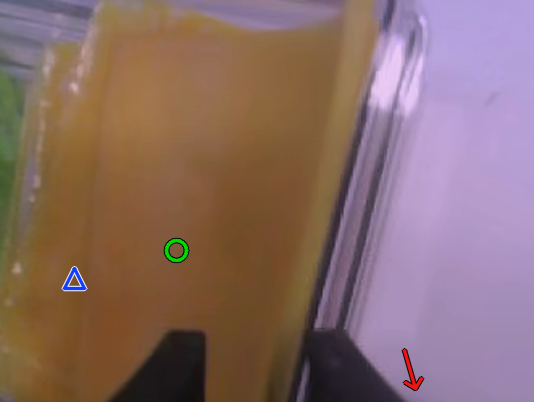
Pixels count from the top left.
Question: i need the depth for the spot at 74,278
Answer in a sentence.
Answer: It's roughly 0.172 meters from the lens.

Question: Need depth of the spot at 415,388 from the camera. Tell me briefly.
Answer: Close to 0.187 meters.

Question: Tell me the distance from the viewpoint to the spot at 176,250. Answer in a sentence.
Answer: That's 0.161 meters.

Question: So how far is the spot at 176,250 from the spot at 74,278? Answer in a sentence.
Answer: They're about 0.027 meters apart.

